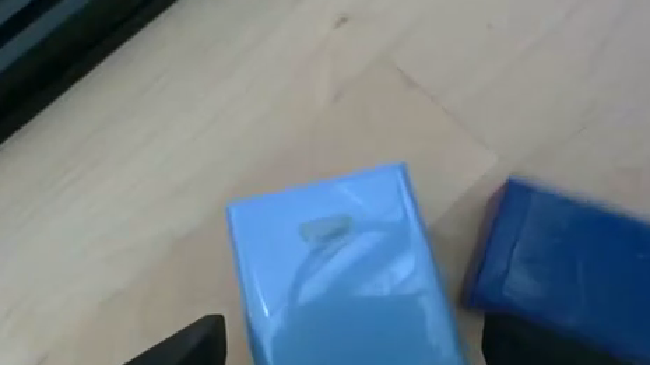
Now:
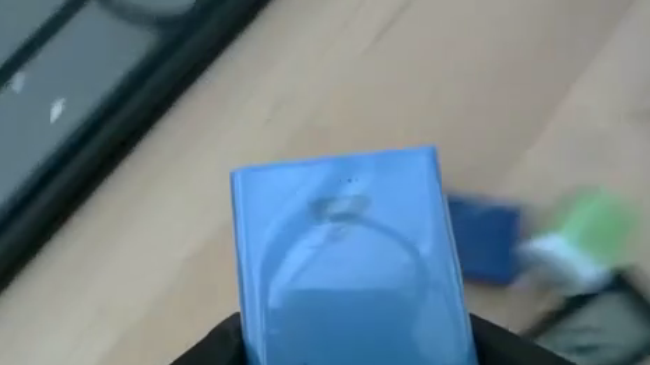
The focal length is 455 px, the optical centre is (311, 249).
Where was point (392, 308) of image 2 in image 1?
moved
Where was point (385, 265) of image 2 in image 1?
moved
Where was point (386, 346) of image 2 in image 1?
moved
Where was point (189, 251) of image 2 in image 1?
[162, 236]
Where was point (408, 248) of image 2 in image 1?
moved
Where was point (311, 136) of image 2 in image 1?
[387, 78]
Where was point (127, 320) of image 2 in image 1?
[47, 335]
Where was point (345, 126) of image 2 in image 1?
[446, 70]
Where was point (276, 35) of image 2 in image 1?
out of view
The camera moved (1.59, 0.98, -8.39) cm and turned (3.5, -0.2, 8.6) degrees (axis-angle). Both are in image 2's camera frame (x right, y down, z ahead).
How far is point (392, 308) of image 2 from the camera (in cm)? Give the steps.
In image 1: it moved, so can't triangulate
Depth by eye ≈ 8.6 cm
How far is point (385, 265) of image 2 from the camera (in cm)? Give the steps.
In image 1: it moved, so can't triangulate
Depth by eye ≈ 8.8 cm
